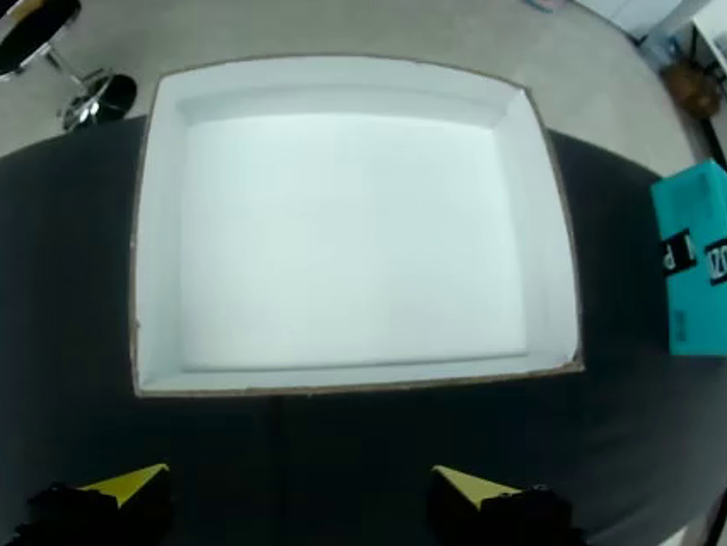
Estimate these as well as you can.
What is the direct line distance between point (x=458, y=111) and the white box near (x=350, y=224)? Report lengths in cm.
19.5 cm.
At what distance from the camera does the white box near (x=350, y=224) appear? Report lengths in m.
0.367 m.
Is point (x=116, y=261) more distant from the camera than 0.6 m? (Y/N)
N.
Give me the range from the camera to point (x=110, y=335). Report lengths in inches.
12.0 in.
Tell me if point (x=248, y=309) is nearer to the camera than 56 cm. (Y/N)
Y.
